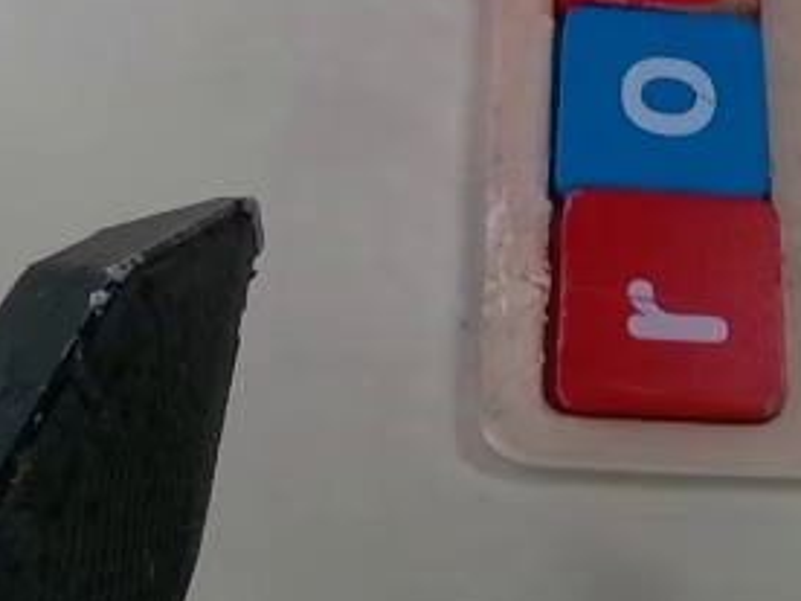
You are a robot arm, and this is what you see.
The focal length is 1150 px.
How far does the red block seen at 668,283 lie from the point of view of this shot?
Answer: 6.1 in
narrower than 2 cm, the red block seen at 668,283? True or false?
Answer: false
